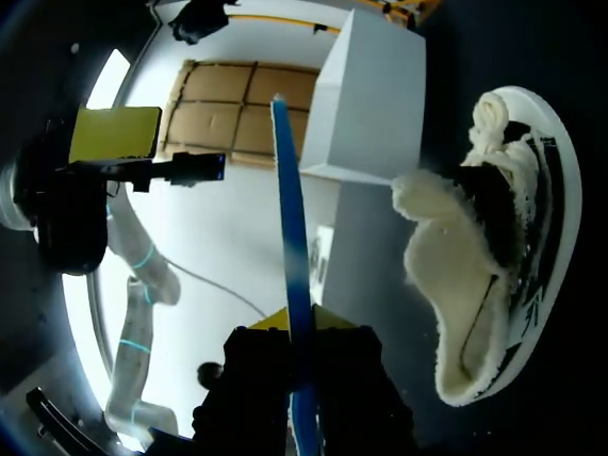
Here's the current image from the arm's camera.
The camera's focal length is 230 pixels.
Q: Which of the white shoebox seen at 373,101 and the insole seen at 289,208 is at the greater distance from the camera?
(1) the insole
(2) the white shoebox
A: (2) the white shoebox
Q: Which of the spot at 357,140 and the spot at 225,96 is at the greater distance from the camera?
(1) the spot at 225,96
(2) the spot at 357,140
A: (1) the spot at 225,96
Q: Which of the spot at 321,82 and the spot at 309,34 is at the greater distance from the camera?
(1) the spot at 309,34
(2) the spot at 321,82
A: (1) the spot at 309,34
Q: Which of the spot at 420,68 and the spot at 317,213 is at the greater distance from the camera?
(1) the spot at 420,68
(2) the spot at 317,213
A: (2) the spot at 317,213
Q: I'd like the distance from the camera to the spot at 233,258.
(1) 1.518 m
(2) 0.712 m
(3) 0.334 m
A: (1) 1.518 m
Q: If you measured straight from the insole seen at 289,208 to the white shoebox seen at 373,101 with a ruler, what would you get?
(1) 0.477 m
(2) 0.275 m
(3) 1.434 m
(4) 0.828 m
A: (2) 0.275 m
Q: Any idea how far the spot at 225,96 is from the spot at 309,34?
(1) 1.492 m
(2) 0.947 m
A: (2) 0.947 m
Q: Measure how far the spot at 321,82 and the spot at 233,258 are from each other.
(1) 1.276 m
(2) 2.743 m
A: (1) 1.276 m
